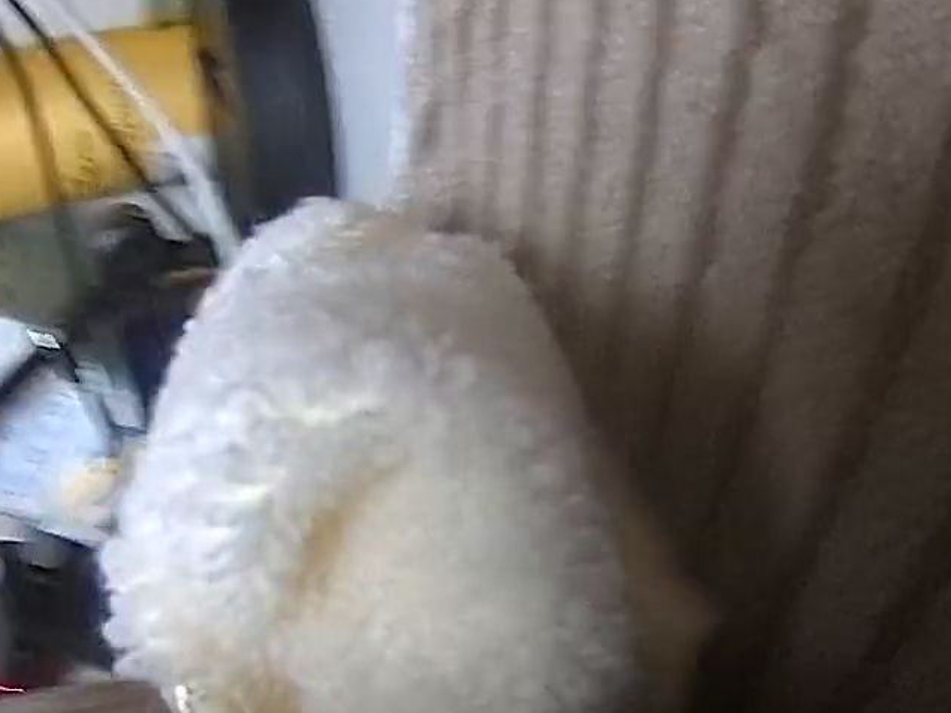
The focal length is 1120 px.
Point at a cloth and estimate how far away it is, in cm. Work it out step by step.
Position in the image: (376, 544)
Edges: (111, 615), (628, 615)
Size in pixels = 628 - 111 = 517 px
Actual size ≈ 4.7 cm
Distance from the camera = focal length · actual size / size in pixels = 1120 · 4.7 / 517 = 10.2 cm
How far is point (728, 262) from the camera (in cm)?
12.6
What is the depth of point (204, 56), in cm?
43.3
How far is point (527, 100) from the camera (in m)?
0.18
